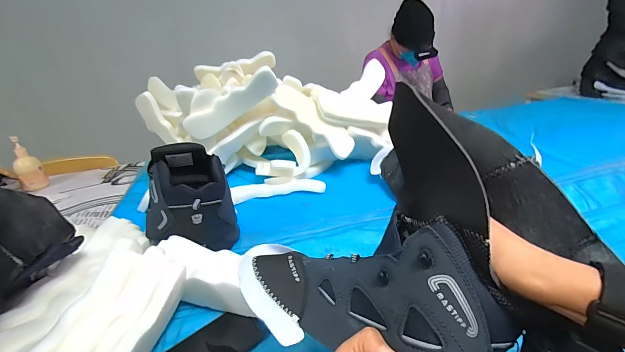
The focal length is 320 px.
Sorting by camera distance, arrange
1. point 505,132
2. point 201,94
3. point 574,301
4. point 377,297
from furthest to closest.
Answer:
point 505,132, point 201,94, point 377,297, point 574,301

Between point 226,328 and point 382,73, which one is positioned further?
point 382,73

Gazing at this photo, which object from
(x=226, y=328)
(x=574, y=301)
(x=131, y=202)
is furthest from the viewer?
(x=131, y=202)

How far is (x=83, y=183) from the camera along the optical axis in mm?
1052

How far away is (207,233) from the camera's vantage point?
1.871 feet

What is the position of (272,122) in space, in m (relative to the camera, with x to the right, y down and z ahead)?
(-0.110, -0.146, 0.887)

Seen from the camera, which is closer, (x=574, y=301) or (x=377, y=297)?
(x=574, y=301)

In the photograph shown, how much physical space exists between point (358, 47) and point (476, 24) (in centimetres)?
100.8

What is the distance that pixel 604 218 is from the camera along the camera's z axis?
673mm

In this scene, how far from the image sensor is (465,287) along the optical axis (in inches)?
9.64

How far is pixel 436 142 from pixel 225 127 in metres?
0.73

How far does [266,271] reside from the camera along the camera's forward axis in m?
0.36

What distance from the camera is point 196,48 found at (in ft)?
6.62

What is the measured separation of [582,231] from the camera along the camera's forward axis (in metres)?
0.30

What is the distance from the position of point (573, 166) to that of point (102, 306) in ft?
3.62

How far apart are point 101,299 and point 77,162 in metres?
0.94

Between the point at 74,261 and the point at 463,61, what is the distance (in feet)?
9.19

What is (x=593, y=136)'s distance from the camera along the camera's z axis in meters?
1.11

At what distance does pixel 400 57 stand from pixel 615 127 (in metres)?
0.90

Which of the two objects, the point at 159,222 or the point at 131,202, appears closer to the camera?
the point at 159,222

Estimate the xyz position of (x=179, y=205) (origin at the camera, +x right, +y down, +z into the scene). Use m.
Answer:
(-0.223, 0.050, 0.537)

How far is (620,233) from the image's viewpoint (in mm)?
623

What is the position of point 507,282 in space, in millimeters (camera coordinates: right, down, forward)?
(148, 81, 248)
